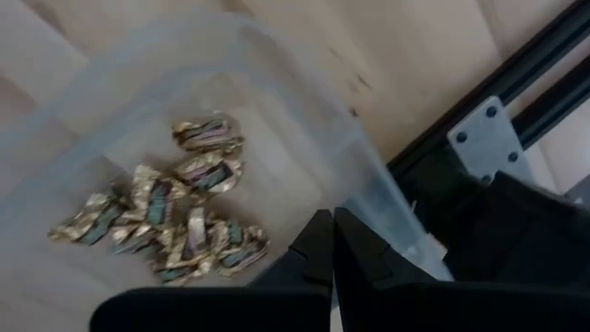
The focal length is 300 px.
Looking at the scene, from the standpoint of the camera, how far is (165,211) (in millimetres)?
217

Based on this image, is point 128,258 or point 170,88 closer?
point 170,88

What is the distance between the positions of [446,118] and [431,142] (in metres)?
0.03

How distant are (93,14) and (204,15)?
64 mm

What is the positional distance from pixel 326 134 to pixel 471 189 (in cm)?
10.8

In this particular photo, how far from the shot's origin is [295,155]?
0.790 feet

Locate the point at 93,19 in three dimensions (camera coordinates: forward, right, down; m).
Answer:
(0.181, -0.120, -0.088)

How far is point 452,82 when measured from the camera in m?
0.24

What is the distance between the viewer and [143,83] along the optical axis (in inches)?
7.87

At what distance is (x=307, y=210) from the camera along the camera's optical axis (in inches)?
10.31

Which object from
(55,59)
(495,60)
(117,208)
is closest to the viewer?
(55,59)

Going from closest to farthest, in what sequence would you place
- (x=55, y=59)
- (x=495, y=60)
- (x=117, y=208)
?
(x=55, y=59)
(x=117, y=208)
(x=495, y=60)

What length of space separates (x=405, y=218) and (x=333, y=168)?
0.09 meters

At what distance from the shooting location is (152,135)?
21.3 centimetres

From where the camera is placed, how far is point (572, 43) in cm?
23.3

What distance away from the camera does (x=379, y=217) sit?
280 mm

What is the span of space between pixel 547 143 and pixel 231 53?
0.937 ft

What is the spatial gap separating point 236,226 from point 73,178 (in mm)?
119

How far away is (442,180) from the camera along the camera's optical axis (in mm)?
208

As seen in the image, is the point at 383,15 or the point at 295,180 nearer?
the point at 383,15

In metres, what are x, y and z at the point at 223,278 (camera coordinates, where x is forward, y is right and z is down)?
(0.268, -0.064, 0.099)

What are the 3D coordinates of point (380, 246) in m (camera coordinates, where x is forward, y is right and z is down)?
(0.073, 0.021, 0.019)

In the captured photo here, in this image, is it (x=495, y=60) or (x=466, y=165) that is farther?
(x=495, y=60)
